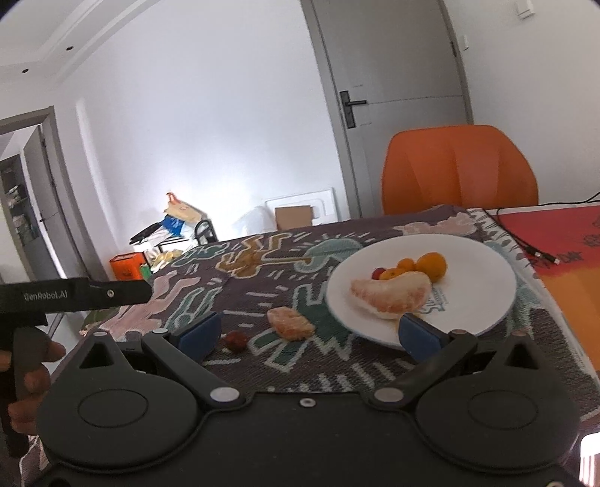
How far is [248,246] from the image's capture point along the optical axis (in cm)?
56.5

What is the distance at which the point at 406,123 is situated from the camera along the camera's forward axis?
4.910ft

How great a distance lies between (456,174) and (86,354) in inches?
33.92

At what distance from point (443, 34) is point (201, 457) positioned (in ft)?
6.441

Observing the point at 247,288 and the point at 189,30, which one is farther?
the point at 189,30

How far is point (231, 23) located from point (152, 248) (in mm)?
1802

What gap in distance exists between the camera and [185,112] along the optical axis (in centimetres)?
170.8

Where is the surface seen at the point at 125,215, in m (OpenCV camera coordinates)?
(-1.689, -0.289, 2.184)

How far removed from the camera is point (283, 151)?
171.9 centimetres

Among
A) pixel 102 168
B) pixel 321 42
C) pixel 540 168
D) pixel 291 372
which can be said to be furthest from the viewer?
pixel 102 168

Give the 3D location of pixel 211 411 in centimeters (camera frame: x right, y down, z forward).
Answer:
(-2.1, 3.6, 5.1)

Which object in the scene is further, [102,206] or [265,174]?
[102,206]

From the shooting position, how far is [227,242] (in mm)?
621

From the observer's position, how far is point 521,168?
1.941 feet

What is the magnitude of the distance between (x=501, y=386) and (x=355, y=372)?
194 mm

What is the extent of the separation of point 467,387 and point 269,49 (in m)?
1.908

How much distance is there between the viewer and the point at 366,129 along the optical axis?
156.1cm

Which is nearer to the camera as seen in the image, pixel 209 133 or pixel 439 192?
pixel 439 192

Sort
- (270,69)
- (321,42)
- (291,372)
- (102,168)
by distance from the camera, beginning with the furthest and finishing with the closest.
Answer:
1. (102,168)
2. (270,69)
3. (321,42)
4. (291,372)

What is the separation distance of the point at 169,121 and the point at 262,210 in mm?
1021

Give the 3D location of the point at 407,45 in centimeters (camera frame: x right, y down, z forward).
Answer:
(60.1, -121.0, 127.8)

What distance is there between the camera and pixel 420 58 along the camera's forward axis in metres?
1.299

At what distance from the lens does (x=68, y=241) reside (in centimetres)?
209.0
